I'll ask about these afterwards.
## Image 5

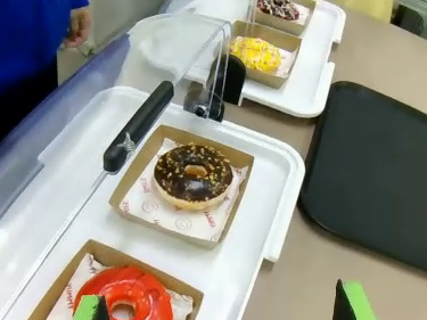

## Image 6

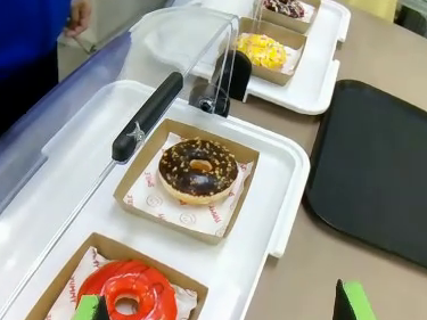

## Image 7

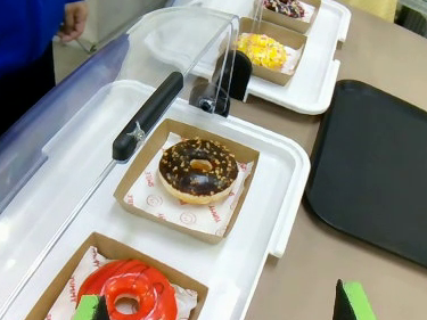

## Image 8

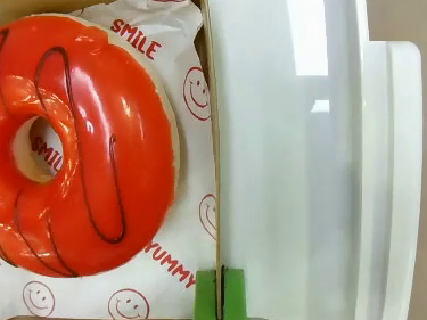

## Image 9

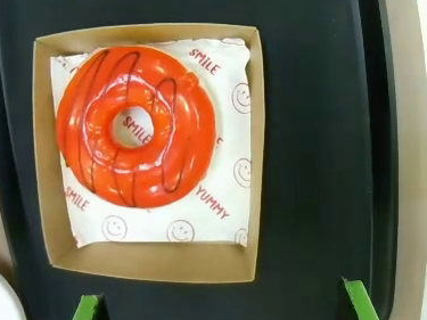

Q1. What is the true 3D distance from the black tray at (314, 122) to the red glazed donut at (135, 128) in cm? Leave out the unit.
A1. 11

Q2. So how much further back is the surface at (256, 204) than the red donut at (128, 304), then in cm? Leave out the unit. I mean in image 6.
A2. 12

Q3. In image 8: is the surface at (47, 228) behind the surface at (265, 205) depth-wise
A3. no

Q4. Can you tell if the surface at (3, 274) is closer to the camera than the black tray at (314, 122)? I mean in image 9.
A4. no

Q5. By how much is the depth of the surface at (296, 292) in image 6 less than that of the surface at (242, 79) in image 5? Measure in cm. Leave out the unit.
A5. 18

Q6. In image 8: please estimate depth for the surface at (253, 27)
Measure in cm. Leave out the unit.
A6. 14

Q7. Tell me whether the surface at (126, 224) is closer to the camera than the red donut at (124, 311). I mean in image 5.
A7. no

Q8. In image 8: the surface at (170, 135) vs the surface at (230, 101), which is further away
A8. surface at (230, 101)

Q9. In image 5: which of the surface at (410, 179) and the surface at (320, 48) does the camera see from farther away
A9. surface at (320, 48)

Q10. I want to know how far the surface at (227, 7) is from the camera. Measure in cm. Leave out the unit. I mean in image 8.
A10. 14

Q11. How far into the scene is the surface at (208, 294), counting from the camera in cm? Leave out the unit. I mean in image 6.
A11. 40

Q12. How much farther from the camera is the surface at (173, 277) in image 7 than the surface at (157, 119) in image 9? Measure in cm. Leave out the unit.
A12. 16

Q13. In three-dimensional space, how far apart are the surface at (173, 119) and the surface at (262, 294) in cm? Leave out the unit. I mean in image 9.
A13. 14

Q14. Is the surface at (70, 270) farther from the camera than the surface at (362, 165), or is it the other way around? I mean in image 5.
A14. surface at (362, 165)

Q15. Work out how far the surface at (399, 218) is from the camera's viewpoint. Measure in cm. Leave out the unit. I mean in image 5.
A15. 53

